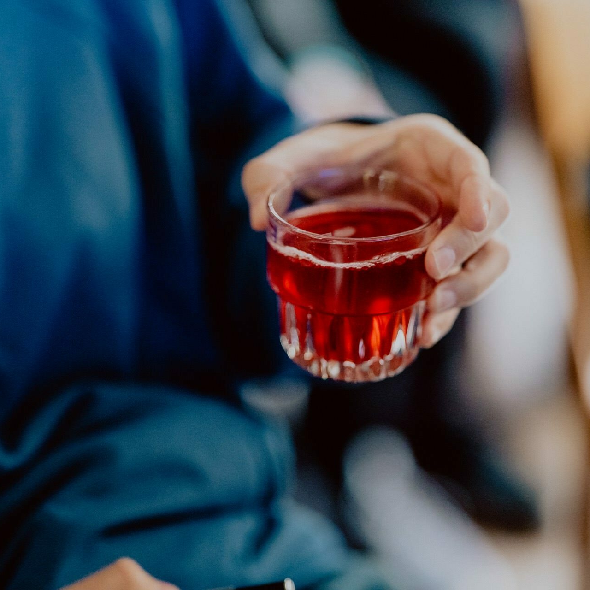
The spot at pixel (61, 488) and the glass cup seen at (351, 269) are 0.166 meters apart.
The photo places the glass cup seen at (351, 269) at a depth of 0.397 meters.
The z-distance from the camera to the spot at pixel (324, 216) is 0.433 meters.
